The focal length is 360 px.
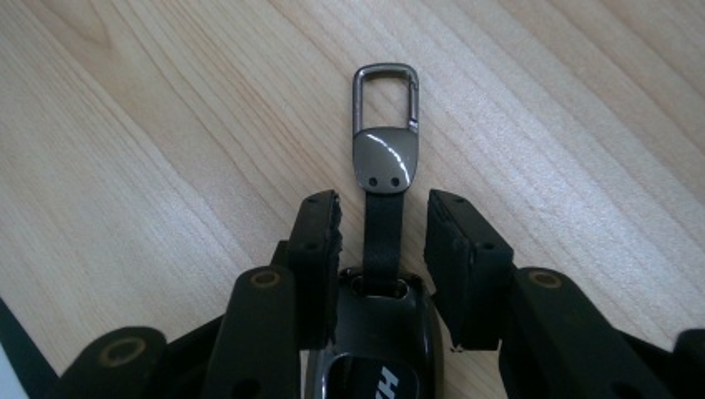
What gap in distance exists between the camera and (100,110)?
0.14 metres

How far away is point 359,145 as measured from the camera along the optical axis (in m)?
0.11

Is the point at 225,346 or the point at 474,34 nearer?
the point at 225,346

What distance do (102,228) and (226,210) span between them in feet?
0.17

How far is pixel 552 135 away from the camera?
0.376 feet

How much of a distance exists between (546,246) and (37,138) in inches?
7.45

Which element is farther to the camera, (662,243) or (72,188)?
(72,188)

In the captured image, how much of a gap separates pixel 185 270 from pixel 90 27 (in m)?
0.10

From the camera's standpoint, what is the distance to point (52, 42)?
5.45 inches

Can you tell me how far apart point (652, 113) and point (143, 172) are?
17.2cm

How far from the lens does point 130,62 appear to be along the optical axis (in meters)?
0.13

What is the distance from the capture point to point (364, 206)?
111 millimetres

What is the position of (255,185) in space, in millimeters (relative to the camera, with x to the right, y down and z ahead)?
(-34, -5, 127)

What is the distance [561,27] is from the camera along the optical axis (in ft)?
0.37

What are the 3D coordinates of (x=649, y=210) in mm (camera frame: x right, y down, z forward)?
(92, 3, 111)

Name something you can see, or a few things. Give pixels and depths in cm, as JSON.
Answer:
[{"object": "black key fob", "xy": [378, 349], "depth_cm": 8.6}]

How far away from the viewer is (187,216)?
0.13 m

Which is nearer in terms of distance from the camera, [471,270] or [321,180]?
[471,270]
